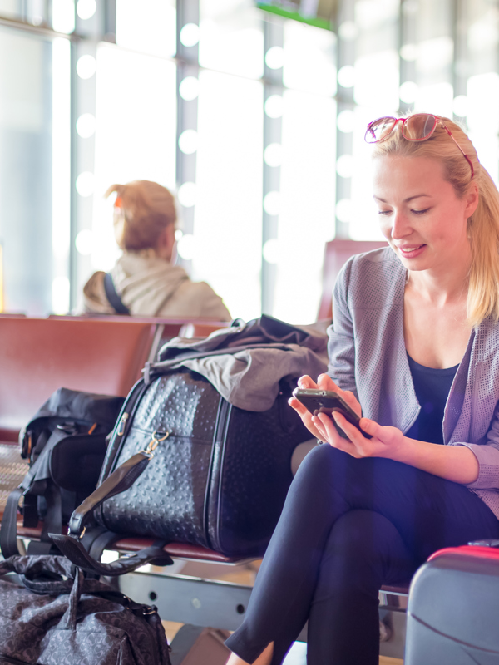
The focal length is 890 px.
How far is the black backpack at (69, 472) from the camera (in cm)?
204.9
